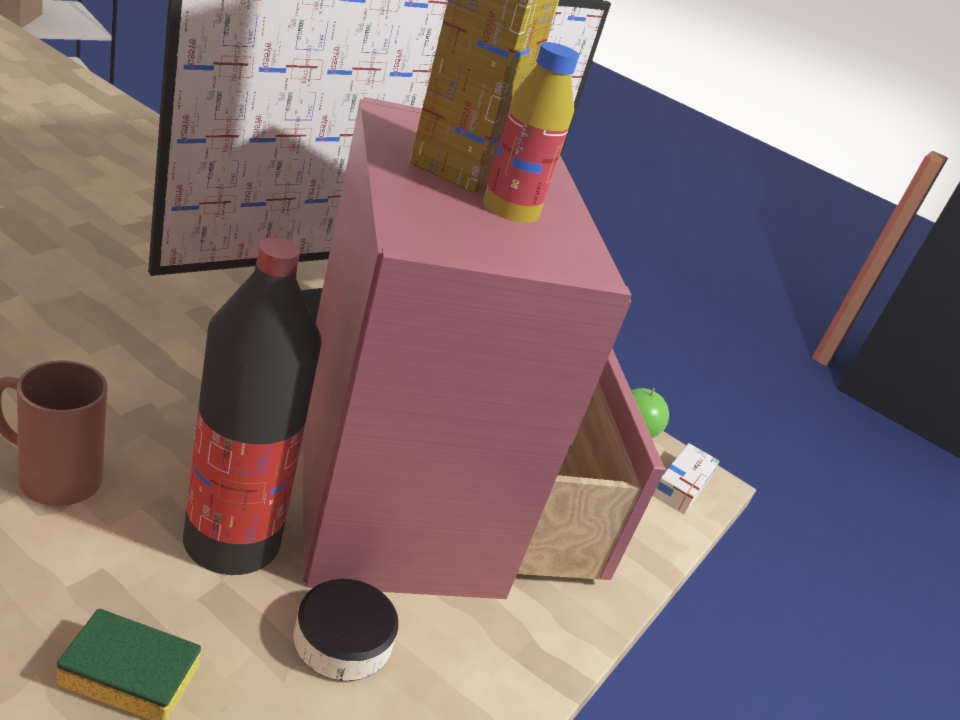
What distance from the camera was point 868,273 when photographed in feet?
9.832

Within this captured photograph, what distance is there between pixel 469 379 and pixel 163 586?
327 mm

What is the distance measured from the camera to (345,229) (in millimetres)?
876

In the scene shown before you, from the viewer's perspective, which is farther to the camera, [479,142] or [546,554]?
[546,554]

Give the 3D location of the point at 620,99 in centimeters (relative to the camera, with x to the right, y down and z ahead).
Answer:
(74.1, -137.4, 501.6)

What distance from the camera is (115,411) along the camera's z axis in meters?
0.972

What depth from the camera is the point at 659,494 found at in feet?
3.551

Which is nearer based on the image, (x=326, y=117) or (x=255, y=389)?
(x=255, y=389)

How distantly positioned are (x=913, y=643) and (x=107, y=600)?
1.974 meters

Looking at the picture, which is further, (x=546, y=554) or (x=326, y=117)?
(x=326, y=117)

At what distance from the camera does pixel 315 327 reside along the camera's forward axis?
75.0cm

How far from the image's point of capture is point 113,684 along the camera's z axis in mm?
700

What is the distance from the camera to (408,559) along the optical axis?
2.789 feet

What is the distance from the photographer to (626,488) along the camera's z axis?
86.7 centimetres

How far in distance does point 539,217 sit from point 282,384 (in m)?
0.248

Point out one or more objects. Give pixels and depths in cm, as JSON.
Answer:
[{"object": "mug", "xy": [58, 436], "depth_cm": 80.9}, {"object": "sponge", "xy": [128, 665], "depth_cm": 71.5}]

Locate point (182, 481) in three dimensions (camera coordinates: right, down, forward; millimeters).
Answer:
(-287, 117, 918)

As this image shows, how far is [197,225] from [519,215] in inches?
15.29
